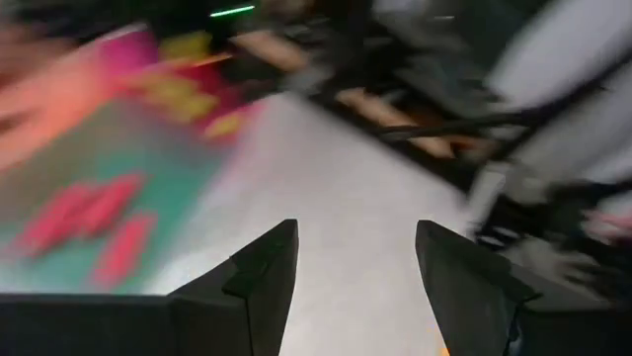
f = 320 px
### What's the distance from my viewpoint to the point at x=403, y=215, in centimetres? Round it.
54 centimeters

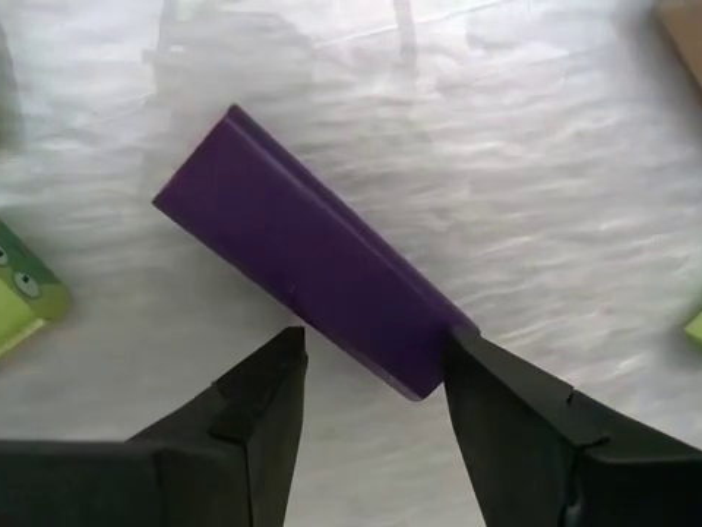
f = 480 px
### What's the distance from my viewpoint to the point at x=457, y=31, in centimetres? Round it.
10 centimeters

